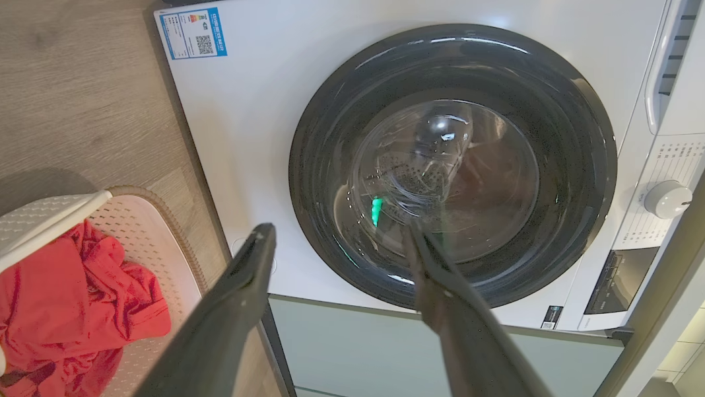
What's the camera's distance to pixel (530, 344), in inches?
About 26.7 inches.
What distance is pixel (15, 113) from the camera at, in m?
About 0.352 meters.
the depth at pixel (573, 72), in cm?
About 36.9 centimeters.
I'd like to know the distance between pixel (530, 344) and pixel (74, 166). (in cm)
About 86.1 centimeters.
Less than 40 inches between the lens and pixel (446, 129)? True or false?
True.
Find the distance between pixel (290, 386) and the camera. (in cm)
About 104.8 centimeters.
